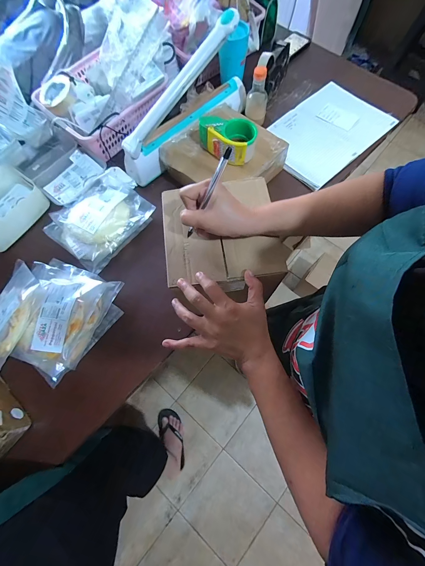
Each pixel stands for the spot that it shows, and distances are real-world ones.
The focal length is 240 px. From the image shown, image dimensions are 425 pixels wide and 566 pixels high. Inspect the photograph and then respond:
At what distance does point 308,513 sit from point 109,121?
83.2 cm

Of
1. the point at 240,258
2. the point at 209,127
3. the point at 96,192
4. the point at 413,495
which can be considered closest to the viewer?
the point at 413,495

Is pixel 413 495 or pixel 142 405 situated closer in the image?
pixel 413 495

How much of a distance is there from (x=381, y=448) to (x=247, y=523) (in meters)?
1.21

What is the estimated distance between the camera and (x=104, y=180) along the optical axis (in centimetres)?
63.4

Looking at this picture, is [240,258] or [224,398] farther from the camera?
[224,398]

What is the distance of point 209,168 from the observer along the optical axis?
23.35 inches

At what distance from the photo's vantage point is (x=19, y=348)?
0.49 m

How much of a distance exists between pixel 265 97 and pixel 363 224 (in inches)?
22.23

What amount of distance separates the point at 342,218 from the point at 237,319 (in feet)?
0.65

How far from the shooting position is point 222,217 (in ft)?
1.05

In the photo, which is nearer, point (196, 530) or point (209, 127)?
point (209, 127)

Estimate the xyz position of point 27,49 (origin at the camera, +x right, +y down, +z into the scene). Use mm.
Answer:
(-835, -1055, 1080)

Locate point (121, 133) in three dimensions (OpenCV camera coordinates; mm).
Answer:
(-250, -411, 659)

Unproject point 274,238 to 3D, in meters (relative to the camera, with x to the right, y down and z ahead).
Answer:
(0.094, -0.068, 0.366)

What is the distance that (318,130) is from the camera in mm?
697

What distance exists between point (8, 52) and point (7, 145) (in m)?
0.83

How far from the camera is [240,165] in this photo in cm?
58.5

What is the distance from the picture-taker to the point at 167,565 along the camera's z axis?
95.3 centimetres

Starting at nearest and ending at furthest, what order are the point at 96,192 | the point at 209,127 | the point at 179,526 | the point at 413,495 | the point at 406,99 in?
the point at 413,495 → the point at 209,127 → the point at 96,192 → the point at 406,99 → the point at 179,526

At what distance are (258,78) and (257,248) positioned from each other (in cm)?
52.8

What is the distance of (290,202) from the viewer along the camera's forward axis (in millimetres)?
328

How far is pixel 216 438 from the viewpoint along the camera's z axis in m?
1.11
